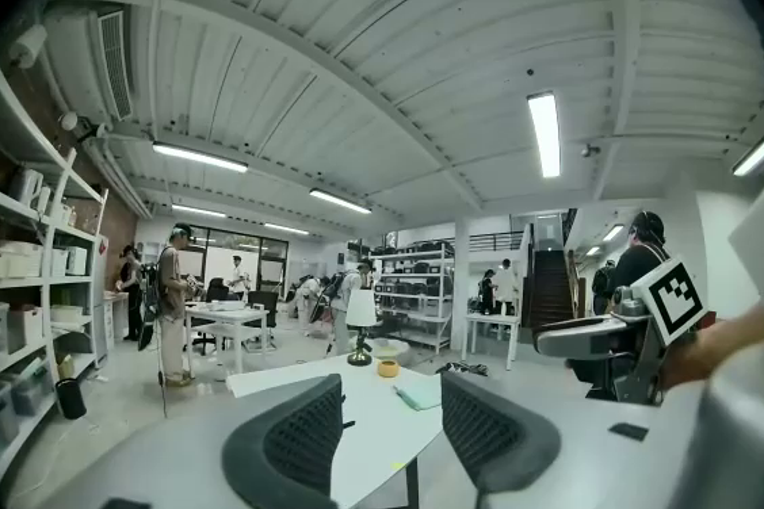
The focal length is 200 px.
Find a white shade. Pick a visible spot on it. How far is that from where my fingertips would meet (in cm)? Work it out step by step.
Where the fingertips would meet: pixel (403, 371), depth ≈ 11.0 cm
White shade: pixel (361, 306), depth ≈ 95.0 cm
Ahead = object depth − fingertip depth = 95.0 − 11.0 = 84.0 cm
Right of the fingertips ≈ -14.4 cm
Down from the fingertips ≈ 8.4 cm
Straight-line distance = √(ahead² + right² + down²) = √(84.0² + (-14.4)² + 8.4²) = 85.6 cm
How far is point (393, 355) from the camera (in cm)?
262.0
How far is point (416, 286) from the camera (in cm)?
389.6
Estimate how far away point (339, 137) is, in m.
2.065
